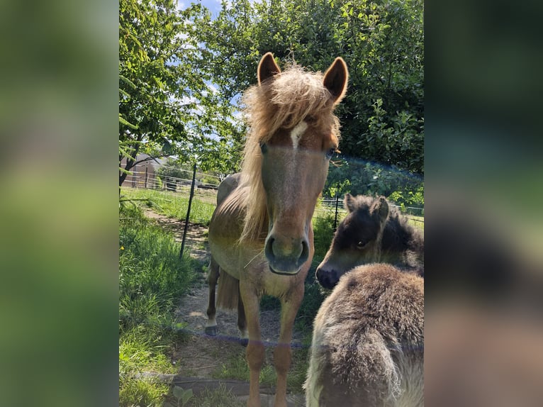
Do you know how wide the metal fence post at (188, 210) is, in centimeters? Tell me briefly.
The breadth of the metal fence post at (188, 210) is about 4.3 cm.

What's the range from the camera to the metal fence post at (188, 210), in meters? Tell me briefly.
From the viewpoint of this photo, the metal fence post at (188, 210) is 4.240 m away.

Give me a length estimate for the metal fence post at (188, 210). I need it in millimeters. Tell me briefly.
The maximum extent of the metal fence post at (188, 210) is roughly 1150 mm.

